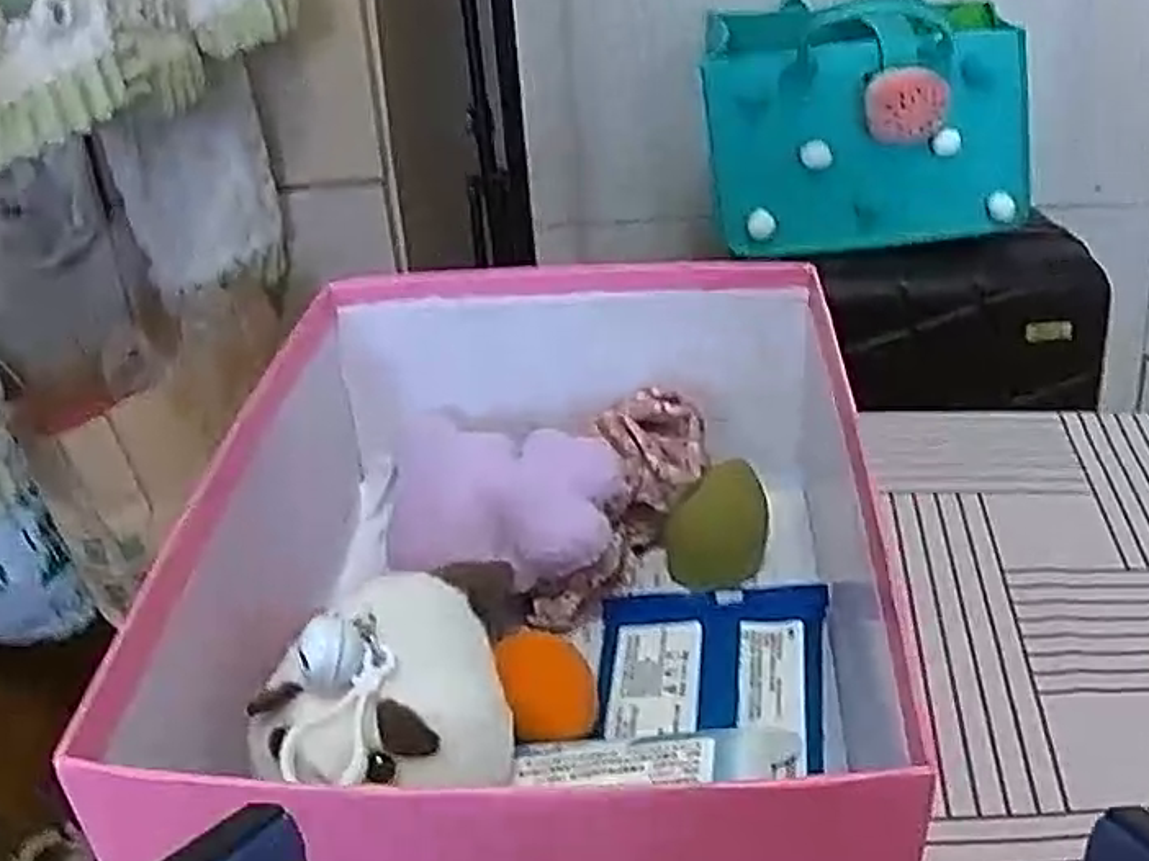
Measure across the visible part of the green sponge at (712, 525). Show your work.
True size ≈ 4.0 cm
Edges: (663, 525), (770, 525)
Size in pixels = 770 - 663 = 107 px
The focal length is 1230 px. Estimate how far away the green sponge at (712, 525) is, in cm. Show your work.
Distance = focal length · true size / size in pixels = 1230 · 4.0 / 107 = 46.0 cm
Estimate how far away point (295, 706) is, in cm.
30.7
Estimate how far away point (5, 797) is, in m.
1.19
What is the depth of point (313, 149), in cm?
124.8
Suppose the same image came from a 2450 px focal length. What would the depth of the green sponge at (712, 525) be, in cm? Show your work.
Distance = focal length · true size / size in pixels = 2450 · 4.0 / 107 = 91.6 cm
